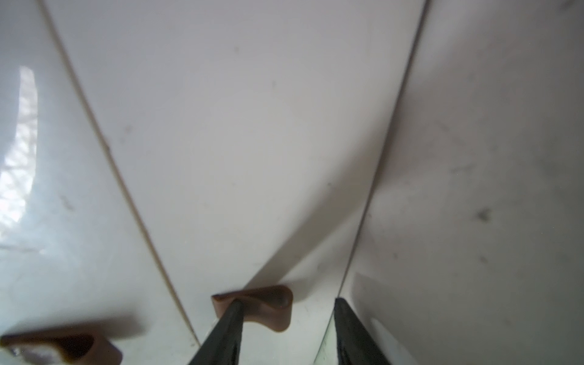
**To center the lowest handle at x=272, y=307 on the gripper's axis, what sideways and vertical motion is required? (in m)**
left by 0.007 metres; up by 0.002 metres

